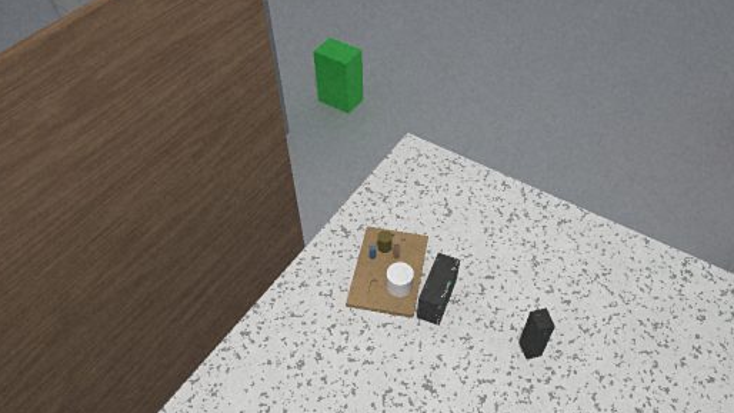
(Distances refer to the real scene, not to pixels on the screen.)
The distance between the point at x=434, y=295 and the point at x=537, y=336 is 6.4 in.
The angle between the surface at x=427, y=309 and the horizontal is 89 deg.
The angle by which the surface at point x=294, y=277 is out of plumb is 90 deg.
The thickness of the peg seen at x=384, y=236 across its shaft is 1.0 in.
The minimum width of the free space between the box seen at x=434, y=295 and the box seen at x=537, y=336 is 4.9 in.
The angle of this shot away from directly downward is 40 deg.
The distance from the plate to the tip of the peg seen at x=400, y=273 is 1.4 in.
